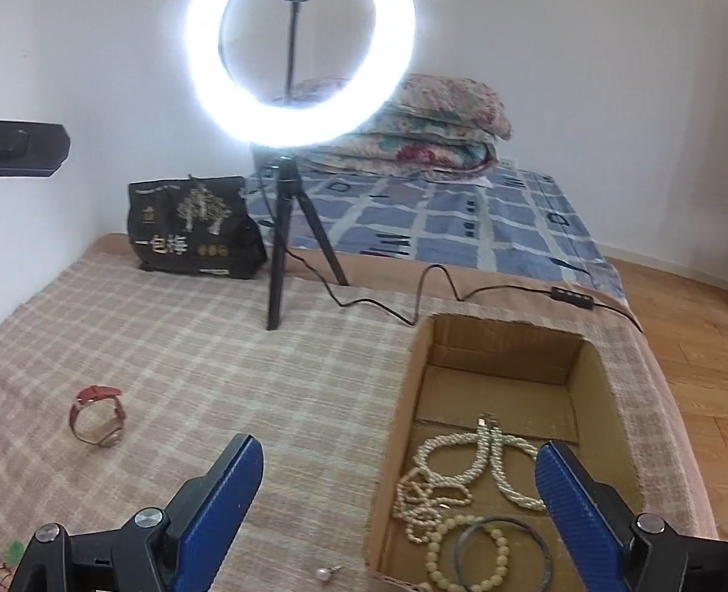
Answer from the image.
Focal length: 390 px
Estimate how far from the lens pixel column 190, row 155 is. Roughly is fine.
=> 0.93 meters.
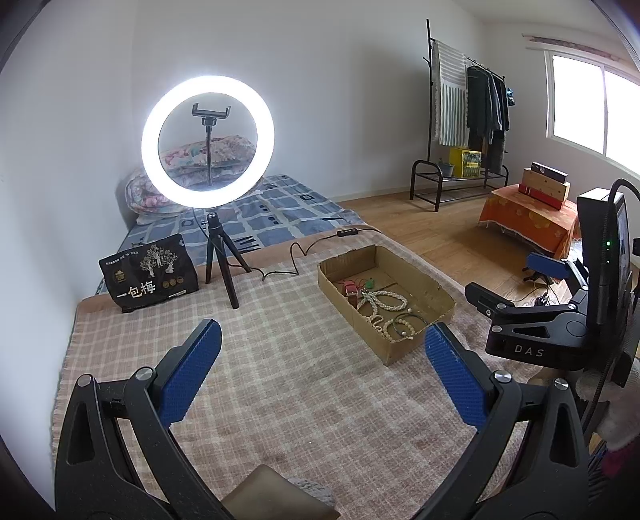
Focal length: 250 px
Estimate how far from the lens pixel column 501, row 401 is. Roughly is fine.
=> 0.05 meters.
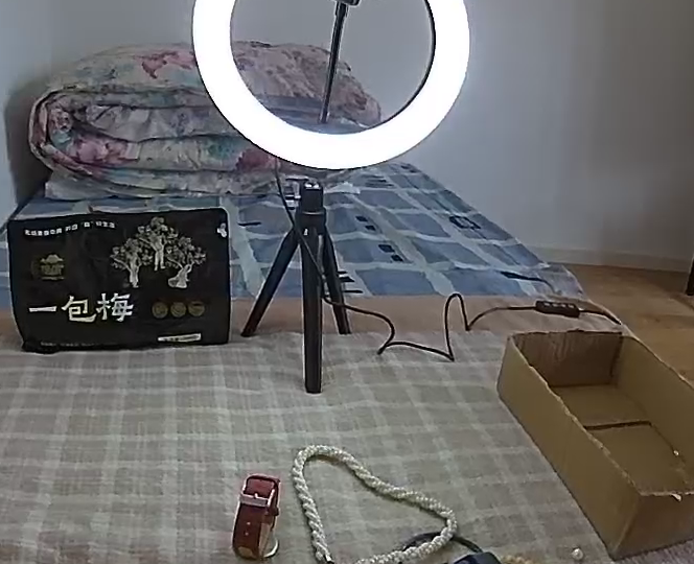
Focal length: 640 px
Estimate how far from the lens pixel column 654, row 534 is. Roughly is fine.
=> 0.44 meters.
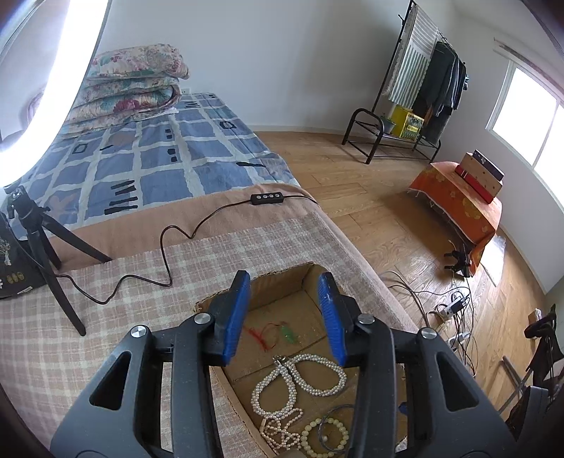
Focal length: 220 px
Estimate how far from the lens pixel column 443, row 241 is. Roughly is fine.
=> 1.11 meters.
